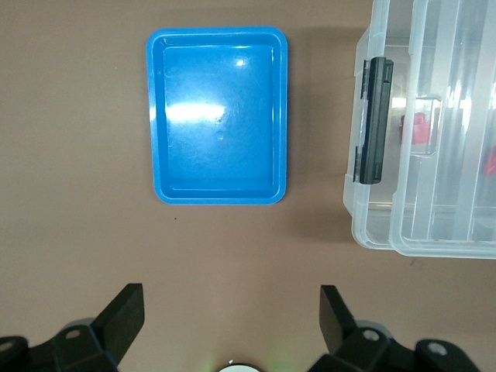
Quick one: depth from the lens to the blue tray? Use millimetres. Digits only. 589
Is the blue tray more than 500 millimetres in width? No.
